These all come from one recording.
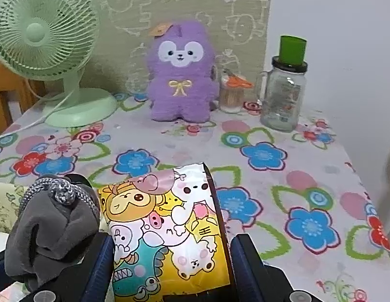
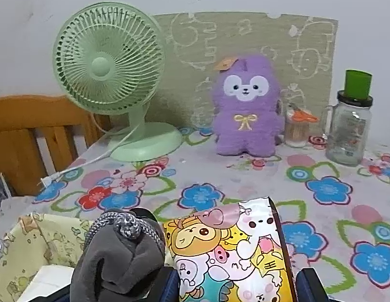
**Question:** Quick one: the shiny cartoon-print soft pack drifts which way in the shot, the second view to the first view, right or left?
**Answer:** Left

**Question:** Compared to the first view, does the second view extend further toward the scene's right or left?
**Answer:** Left

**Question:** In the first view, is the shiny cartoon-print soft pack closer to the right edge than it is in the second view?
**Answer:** No

